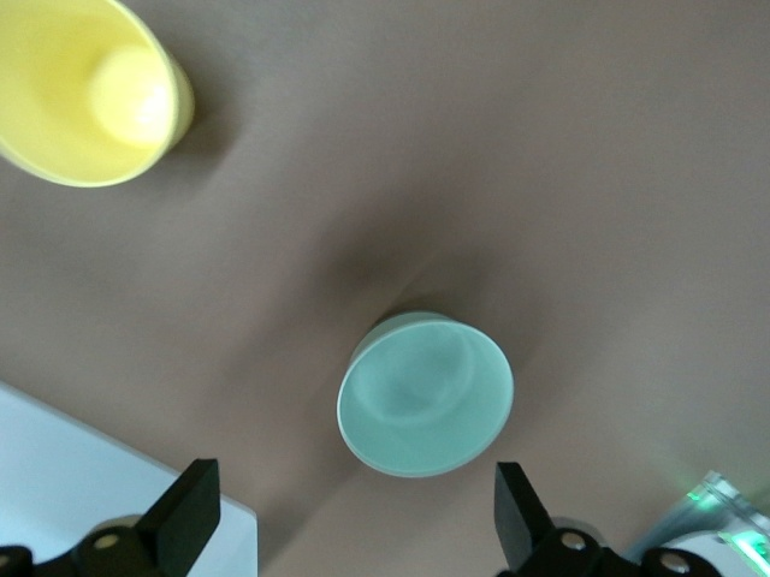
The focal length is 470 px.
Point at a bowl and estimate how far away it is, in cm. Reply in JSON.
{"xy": [424, 392], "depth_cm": 34.7}
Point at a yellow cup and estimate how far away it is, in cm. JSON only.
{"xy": [84, 90], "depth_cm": 23.8}
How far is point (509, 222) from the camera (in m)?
0.317
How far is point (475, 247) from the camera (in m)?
0.320
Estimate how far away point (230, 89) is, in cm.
25.8
